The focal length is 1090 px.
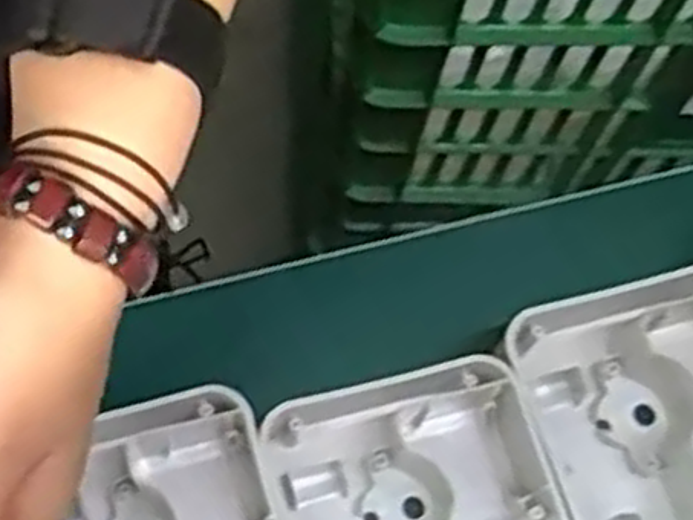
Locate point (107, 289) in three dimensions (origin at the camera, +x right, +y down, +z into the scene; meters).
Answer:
(-0.061, 0.008, 0.273)

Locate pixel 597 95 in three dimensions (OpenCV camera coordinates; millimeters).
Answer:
(130, -86, 605)

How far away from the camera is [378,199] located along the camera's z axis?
0.714 m

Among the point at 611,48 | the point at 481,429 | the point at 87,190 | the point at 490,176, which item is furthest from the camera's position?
the point at 490,176

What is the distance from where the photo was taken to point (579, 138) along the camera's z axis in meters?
0.663

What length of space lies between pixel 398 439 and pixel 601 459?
0.264ft

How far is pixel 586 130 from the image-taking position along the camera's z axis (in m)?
0.648

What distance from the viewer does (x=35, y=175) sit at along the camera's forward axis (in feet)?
0.876

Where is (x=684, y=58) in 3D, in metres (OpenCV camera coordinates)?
(0.167, -0.100, 0.583)

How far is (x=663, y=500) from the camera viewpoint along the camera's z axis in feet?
1.424

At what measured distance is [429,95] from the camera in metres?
0.593

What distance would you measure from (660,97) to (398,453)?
0.290 meters

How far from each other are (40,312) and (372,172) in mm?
455

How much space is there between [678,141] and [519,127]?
3.55 inches

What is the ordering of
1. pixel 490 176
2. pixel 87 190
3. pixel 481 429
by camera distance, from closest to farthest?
pixel 87 190, pixel 481 429, pixel 490 176

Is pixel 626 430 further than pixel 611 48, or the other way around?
pixel 611 48

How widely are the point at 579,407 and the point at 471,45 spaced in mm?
199

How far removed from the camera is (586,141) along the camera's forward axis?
0.654 meters

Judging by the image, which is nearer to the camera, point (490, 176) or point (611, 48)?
point (611, 48)

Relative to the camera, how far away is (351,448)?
0.430 metres

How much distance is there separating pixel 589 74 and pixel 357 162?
0.165 meters

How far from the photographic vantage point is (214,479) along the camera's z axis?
424mm
